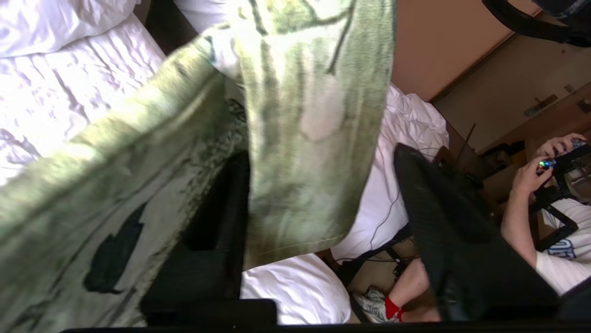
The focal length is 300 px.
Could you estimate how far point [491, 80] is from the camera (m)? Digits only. 3.61
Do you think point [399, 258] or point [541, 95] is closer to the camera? point [399, 258]
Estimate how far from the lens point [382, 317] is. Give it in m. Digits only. 1.46
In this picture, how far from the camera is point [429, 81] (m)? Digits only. 2.41
